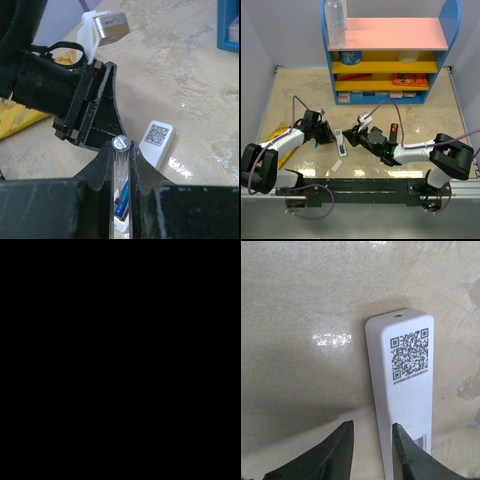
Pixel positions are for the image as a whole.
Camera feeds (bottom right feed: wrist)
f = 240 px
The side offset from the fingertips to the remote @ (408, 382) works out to 22 millimeters to the right.
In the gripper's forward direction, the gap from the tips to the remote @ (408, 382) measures 18 millimeters.
